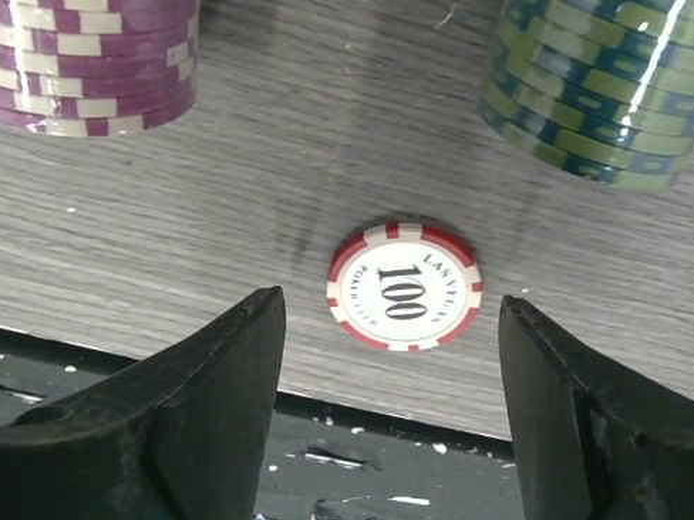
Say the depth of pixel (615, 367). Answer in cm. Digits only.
9.6

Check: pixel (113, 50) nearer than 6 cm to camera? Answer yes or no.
No

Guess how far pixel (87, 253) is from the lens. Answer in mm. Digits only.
164

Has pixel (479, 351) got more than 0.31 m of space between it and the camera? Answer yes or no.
No

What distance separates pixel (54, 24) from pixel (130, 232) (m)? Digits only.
0.075

